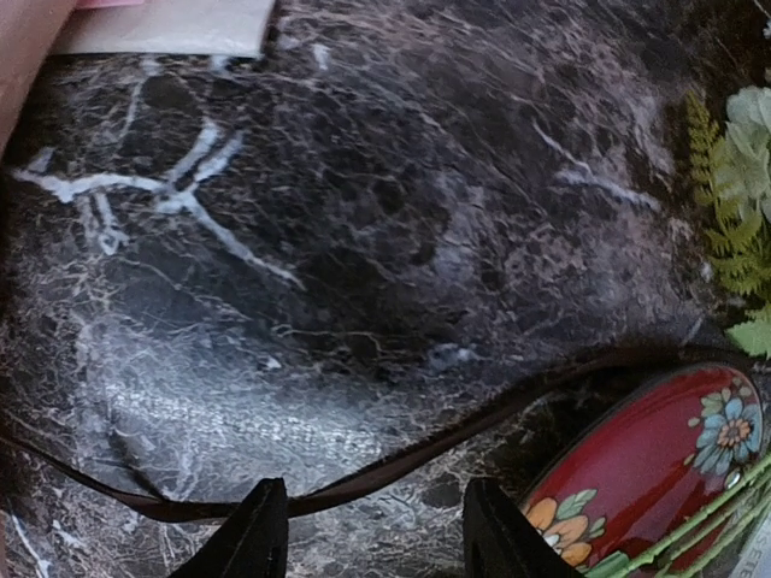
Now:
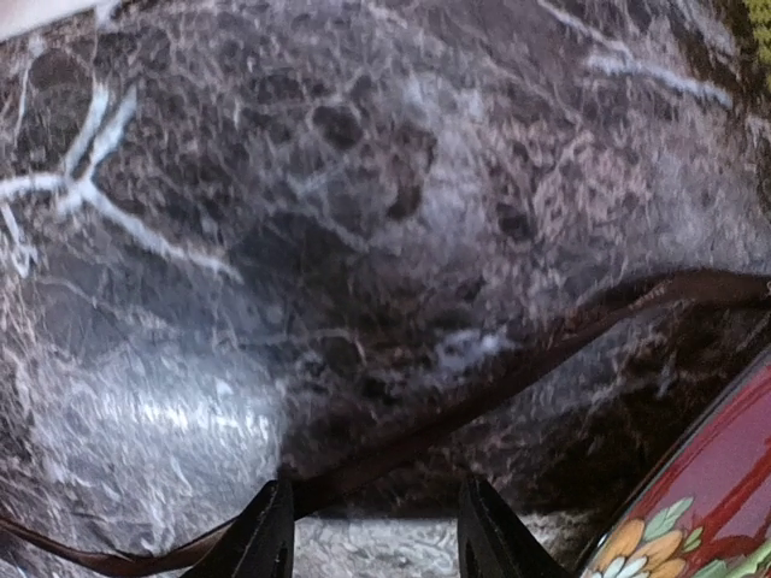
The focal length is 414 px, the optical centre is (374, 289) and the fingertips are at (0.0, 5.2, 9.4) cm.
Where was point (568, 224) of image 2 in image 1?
[525, 282]
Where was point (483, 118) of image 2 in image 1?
[483, 205]
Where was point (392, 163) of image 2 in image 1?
[419, 226]
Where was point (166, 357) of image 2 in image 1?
[232, 335]
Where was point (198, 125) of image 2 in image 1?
[289, 173]
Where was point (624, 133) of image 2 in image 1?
[574, 225]
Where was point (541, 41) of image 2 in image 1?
[531, 156]
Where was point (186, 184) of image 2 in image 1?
[273, 213]
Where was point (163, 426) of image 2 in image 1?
[215, 388]
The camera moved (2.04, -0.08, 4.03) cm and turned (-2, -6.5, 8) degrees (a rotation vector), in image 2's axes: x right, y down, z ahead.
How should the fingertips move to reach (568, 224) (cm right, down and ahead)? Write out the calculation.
In image 1: (525, 282)
Lens distortion: too large to triangulate
Depth by eye: about 8.0 cm
Right of the camera: about 4.1 cm
Down from the camera: about -1.4 cm
Offset = (right, down, depth) - fingertips = (4.1, -1.4, 8.0) - (0.0, 5.2, 9.4) = (4.1, -6.6, -1.4) cm
Between the fingers? no
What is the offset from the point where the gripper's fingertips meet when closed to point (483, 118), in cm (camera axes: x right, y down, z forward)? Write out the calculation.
In image 1: (483, 205)
Lens distortion: too large to triangulate
Depth by eye: about 7.6 cm
Right of the camera: about 2.2 cm
Down from the camera: about -3.4 cm
Offset = (right, down, depth) - fingertips = (2.2, -3.4, 7.6) - (0.0, 5.2, 9.4) = (2.2, -8.6, -1.8) cm
Between the fingers? no
